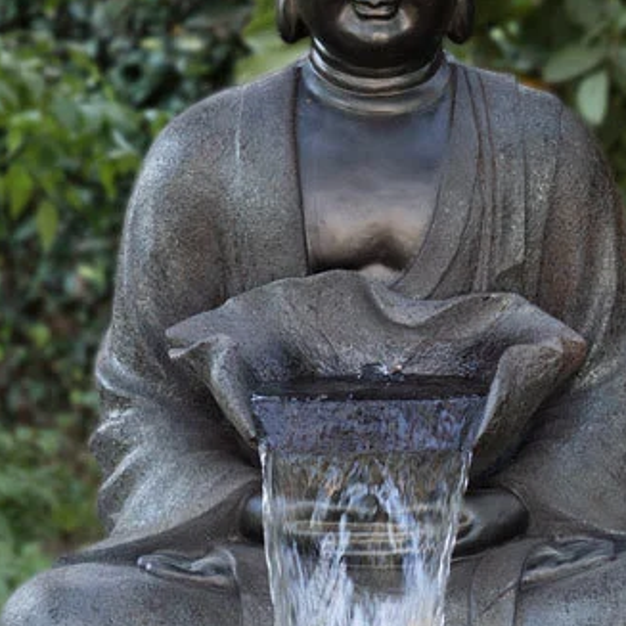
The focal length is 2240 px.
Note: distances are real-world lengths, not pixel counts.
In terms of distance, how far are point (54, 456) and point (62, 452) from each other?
2287 mm

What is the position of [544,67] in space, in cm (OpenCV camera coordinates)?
(48, -51, 470)

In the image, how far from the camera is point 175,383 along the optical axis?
3.21 metres

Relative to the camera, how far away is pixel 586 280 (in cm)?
327

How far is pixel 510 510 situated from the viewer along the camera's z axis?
298 centimetres

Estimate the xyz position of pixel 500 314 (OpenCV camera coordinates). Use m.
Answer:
(0.26, 0.00, 3.11)

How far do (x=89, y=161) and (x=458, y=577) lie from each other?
5.69ft

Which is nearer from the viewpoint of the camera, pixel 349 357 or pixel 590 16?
pixel 349 357

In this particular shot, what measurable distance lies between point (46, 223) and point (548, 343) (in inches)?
64.4

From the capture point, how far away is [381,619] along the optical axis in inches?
112

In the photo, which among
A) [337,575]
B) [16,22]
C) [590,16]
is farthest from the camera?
[16,22]

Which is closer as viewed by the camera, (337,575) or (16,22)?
(337,575)

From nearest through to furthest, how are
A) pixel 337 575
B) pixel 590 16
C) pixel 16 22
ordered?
pixel 337 575 < pixel 590 16 < pixel 16 22

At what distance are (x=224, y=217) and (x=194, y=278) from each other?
10 cm

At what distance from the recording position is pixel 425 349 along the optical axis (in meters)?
3.09

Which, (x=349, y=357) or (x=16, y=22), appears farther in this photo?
(x=16, y=22)

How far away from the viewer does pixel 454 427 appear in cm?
288

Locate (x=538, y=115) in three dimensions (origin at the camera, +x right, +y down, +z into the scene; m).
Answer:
(0.33, -0.29, 3.29)

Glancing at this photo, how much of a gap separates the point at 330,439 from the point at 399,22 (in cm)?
68

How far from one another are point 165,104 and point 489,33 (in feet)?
6.00

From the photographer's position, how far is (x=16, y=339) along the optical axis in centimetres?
728

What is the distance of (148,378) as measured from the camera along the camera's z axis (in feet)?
10.6

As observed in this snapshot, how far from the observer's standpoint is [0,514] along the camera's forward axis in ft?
13.4
